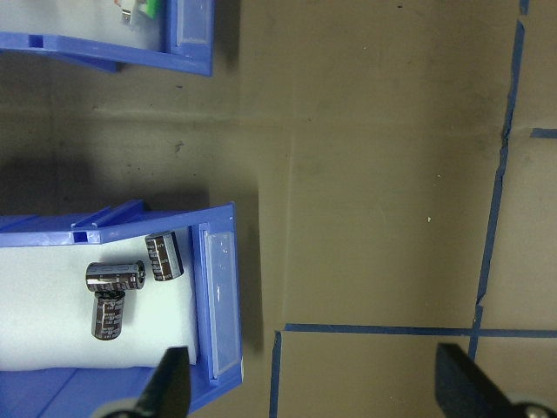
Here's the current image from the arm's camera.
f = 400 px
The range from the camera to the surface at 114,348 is 17.5 in.
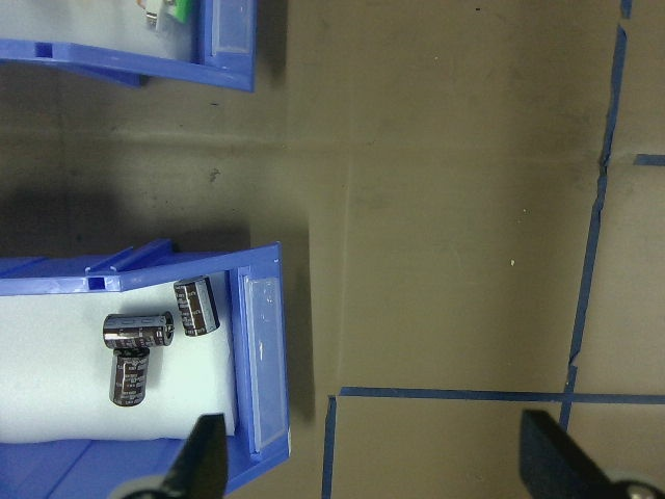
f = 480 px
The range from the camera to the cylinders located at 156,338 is 16.2 in.
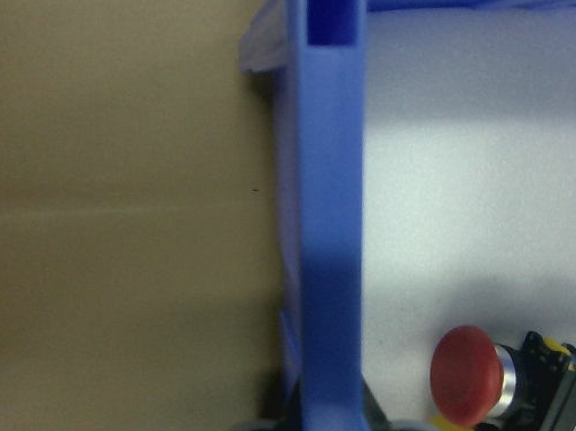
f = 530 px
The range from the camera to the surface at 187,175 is 8.4 in.
